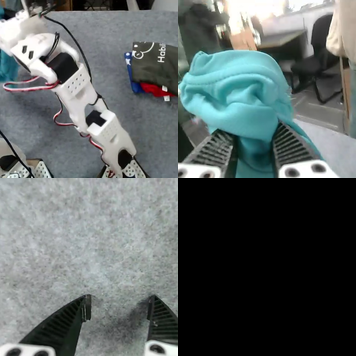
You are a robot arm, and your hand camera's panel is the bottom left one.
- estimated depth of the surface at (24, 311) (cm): 12.5
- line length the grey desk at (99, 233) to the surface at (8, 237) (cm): 5.5
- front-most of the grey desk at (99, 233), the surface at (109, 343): grey desk at (99, 233)
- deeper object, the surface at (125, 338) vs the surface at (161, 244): surface at (125, 338)
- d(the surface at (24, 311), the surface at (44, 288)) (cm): 2.5
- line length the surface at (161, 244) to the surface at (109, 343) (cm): 8.6
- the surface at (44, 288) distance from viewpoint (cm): 11.8
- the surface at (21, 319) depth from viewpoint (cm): 12.7
